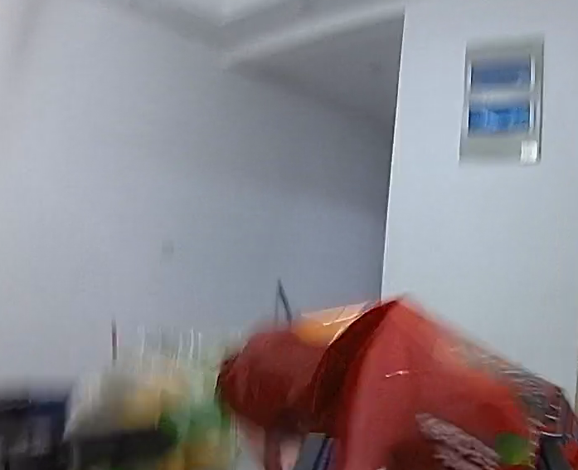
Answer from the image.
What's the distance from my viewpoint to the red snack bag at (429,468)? The red snack bag at (429,468) sits about 8.5 cm away.
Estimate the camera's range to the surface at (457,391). The surface at (457,391) sits about 9.3 cm away.
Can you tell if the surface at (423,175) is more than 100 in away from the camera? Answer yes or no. no
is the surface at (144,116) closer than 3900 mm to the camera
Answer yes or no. yes
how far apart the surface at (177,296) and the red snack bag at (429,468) My estimate is 277.3 cm.
